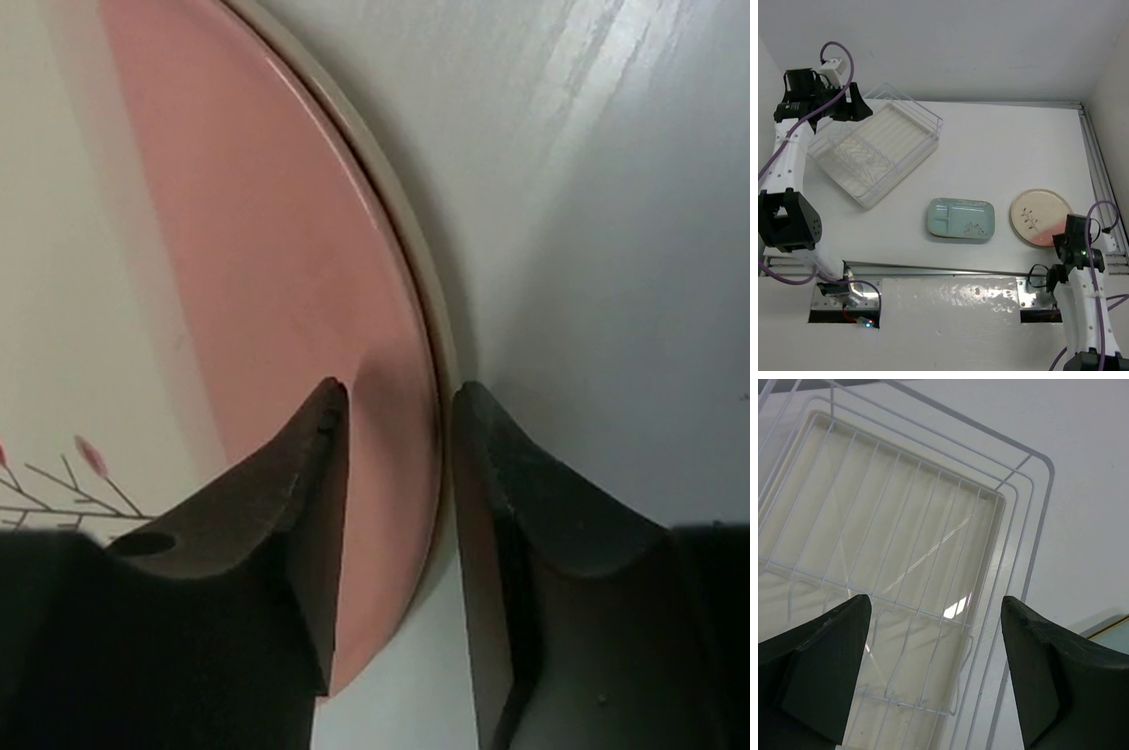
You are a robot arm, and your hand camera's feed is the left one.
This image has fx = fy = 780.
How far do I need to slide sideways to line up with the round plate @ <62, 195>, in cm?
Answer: left: 7.9 cm
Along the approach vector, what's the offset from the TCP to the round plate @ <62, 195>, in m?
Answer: 0.056 m
